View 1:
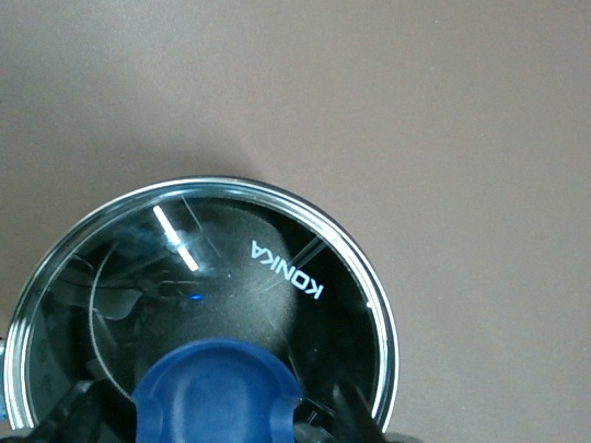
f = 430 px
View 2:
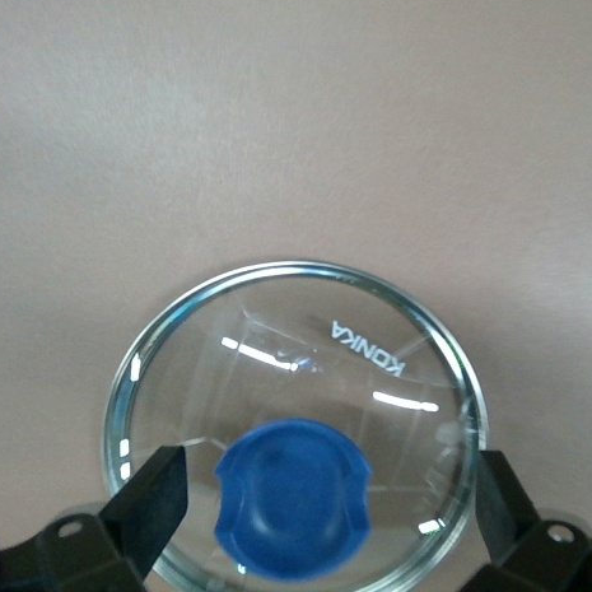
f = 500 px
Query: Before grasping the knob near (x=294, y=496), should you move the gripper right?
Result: no
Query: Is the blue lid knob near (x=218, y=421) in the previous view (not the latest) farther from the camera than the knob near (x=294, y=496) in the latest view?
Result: no
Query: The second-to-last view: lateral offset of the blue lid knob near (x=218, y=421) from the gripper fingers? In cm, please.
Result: right 0.2 cm
